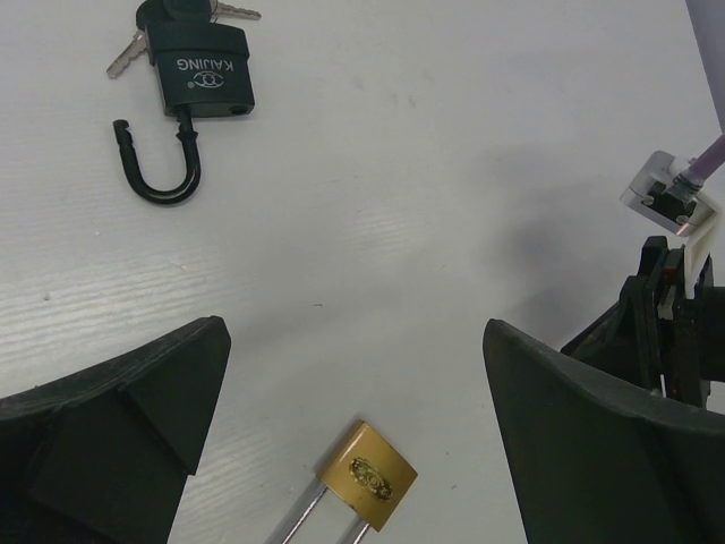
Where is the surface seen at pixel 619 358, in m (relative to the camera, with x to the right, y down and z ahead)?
(0.156, 0.051, 0.273)

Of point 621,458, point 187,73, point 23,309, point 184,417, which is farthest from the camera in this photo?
point 187,73

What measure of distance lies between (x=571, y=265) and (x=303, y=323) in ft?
0.863

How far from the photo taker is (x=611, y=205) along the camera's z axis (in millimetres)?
447

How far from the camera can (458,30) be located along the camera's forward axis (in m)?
0.384

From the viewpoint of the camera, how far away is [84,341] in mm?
236

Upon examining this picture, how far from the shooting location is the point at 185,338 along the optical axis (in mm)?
119

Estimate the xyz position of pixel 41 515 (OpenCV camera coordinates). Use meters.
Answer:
(-0.052, 0.038, 0.069)

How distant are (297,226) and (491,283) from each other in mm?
167

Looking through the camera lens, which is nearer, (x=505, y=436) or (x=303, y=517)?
(x=505, y=436)

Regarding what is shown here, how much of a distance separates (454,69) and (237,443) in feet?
1.098

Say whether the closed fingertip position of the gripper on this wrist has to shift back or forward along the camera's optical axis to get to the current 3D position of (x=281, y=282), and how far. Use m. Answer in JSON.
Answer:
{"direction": "forward", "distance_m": 0.138}

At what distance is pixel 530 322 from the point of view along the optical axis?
0.378 m

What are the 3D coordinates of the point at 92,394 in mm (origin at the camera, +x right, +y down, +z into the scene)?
(-51, 22, 81)

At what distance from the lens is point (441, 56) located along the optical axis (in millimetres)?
372

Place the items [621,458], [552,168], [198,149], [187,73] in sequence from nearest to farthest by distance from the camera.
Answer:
[621,458] < [187,73] < [198,149] < [552,168]

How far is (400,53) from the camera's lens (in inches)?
13.89

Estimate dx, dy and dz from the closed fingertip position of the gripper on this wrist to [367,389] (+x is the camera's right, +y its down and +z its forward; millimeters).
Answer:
(5, 61, 155)

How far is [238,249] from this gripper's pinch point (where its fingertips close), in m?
0.153

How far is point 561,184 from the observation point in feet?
1.367

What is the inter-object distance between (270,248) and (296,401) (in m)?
0.099

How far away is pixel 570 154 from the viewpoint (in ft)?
1.407

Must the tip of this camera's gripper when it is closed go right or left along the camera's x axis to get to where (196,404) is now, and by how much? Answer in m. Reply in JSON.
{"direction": "left", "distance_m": 0.044}

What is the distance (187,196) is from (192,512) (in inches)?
7.14

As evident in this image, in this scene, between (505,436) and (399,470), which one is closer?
(505,436)

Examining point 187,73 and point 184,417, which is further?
point 187,73

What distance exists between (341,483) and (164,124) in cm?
24.5
